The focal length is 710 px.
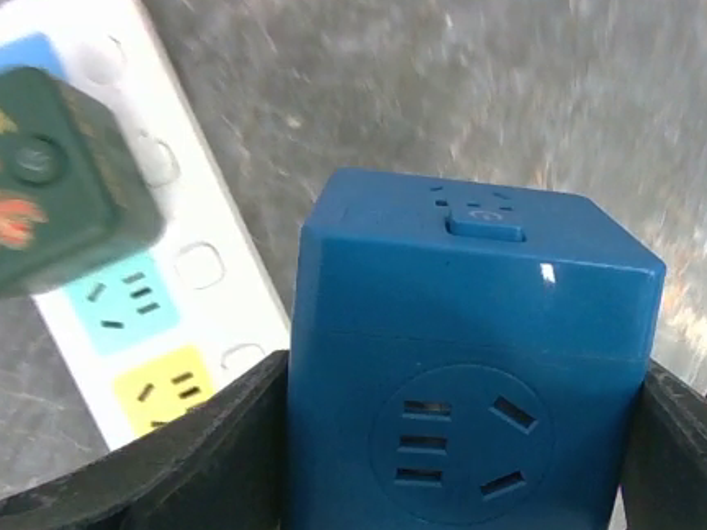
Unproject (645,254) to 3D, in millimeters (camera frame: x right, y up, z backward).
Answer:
(49, 2, -112)

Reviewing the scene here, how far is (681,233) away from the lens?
0.308 m

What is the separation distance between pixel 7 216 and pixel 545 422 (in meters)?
0.172

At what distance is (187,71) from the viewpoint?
30.7 cm

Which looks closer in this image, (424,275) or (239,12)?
(424,275)

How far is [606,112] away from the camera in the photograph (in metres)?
0.307

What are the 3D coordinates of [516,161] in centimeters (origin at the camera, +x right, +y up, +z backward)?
(7.2, 4.6, -30.7)

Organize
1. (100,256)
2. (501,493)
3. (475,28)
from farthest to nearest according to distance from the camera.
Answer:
(475,28), (100,256), (501,493)

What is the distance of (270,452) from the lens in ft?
0.394

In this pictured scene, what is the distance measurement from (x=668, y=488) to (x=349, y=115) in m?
0.234

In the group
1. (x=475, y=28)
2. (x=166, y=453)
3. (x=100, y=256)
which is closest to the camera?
(x=166, y=453)

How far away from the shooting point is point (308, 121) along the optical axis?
0.307m

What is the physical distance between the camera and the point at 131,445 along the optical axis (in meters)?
0.100

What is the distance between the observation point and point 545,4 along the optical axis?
30.6cm

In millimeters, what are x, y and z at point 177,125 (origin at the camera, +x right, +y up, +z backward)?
(-64, 52, -279)

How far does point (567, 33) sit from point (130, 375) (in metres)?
0.230

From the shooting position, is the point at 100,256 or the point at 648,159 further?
the point at 648,159

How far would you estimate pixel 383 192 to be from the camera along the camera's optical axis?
0.136m

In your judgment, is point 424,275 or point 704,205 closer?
point 424,275

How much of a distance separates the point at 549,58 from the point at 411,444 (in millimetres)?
238

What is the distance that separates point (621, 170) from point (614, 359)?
220mm

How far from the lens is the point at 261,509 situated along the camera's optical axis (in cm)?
11.5

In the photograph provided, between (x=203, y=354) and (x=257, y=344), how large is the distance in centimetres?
2.0
